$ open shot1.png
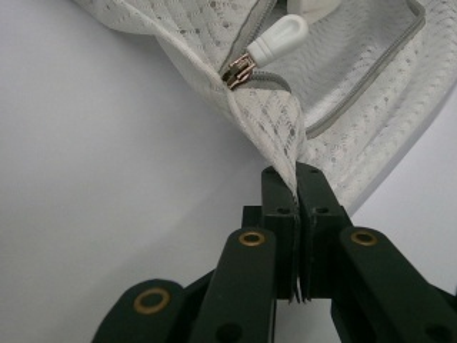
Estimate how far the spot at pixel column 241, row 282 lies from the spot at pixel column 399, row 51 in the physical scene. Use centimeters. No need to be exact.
about 16 centimetres
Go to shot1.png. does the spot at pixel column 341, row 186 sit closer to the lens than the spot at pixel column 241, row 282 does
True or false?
false
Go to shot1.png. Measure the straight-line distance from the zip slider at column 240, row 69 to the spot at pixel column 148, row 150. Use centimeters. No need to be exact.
about 6 centimetres
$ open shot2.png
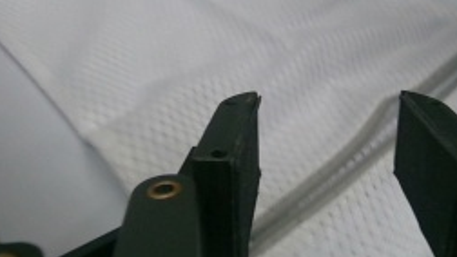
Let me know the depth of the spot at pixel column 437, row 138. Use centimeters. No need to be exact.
about 7 centimetres
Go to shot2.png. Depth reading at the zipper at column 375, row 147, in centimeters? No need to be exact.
about 21 centimetres
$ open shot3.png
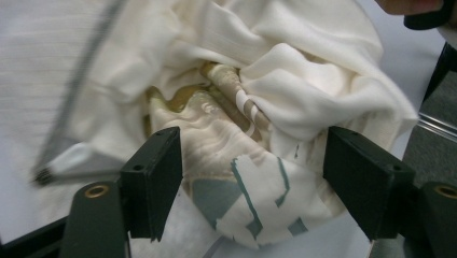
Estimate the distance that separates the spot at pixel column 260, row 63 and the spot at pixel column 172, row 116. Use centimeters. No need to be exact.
about 5 centimetres
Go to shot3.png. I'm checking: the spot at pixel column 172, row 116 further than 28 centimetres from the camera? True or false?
false
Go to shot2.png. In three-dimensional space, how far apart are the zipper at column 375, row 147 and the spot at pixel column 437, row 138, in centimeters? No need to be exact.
about 15 centimetres
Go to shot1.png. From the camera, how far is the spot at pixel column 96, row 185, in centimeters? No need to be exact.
about 14 centimetres
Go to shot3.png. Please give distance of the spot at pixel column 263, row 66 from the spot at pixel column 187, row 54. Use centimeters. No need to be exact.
about 4 centimetres
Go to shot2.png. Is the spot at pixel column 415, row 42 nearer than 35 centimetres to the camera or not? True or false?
true
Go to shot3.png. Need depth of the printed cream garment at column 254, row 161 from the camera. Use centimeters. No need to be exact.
about 9 centimetres
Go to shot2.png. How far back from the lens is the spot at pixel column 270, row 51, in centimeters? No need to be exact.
about 27 centimetres
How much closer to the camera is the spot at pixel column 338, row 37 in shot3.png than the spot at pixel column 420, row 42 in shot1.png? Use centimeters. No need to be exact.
8 centimetres
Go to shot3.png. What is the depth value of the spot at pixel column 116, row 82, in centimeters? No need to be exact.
about 13 centimetres
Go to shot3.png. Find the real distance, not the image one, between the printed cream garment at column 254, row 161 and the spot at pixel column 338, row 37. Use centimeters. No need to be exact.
about 6 centimetres
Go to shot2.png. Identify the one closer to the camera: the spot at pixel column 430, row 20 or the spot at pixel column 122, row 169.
the spot at pixel column 122, row 169
